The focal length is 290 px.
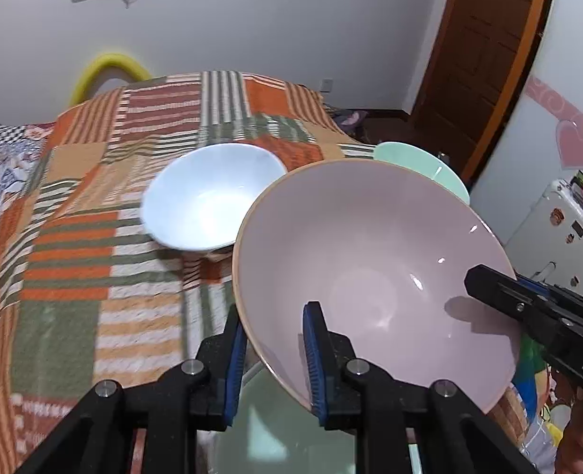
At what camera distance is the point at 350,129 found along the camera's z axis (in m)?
1.429

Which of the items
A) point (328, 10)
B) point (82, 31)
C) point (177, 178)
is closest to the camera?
point (177, 178)

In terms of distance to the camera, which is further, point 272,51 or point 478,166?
point 272,51

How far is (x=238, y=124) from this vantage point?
20.27 inches

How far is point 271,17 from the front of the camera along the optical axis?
1.179 m

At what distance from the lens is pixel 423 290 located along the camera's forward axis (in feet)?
0.555

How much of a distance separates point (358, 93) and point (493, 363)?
206.7cm

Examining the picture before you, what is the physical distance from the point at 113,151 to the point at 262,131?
29.4cm

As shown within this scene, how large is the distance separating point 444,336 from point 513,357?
4.6cm

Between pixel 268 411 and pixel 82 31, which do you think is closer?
pixel 268 411

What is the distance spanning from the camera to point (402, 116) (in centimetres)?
216.0

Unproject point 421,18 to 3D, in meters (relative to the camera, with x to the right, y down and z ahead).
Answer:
(0.965, -1.576, 1.504)

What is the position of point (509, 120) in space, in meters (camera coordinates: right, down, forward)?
(0.969, -0.507, 0.938)

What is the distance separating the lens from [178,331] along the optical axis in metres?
0.217

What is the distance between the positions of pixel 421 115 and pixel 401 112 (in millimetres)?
206

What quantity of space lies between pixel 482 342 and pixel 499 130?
130.1 centimetres

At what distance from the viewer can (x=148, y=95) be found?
561 mm

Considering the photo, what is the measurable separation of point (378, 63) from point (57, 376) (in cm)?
218.2

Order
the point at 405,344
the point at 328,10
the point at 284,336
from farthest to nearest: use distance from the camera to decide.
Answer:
the point at 328,10 → the point at 405,344 → the point at 284,336

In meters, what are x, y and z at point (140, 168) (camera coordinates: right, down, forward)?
(-0.233, -0.107, 0.398)

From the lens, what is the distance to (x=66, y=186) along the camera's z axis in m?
0.380

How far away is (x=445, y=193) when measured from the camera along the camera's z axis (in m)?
0.171

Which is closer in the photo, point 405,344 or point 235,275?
point 235,275
